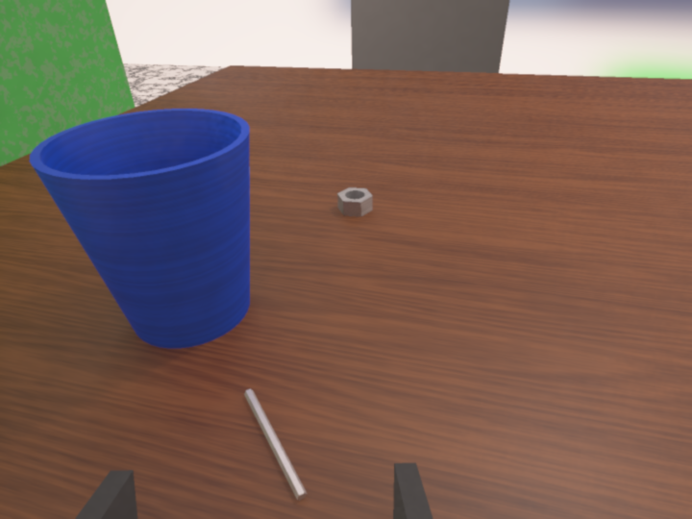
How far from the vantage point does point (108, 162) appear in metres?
0.19

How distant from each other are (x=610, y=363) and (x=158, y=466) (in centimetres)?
16.8

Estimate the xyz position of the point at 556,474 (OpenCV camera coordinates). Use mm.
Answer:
(65, 66, 141)

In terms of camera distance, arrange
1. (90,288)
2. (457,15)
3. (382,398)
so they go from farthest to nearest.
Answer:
(457,15) → (90,288) → (382,398)

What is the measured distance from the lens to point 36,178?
346mm

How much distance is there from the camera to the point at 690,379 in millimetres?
171

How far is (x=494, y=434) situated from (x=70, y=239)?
0.820 feet

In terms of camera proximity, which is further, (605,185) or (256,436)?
(605,185)

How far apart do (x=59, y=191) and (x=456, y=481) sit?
154 mm

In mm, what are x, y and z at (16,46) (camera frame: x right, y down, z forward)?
(-411, -266, 572)

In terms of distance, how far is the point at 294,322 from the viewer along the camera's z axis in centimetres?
20.3

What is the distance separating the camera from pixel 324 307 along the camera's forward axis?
21.1 centimetres

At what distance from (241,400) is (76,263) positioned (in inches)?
5.57

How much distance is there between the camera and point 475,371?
6.96 inches

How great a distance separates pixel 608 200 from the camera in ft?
0.96

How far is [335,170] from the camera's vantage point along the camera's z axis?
34.4 cm

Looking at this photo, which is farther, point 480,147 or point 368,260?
point 480,147
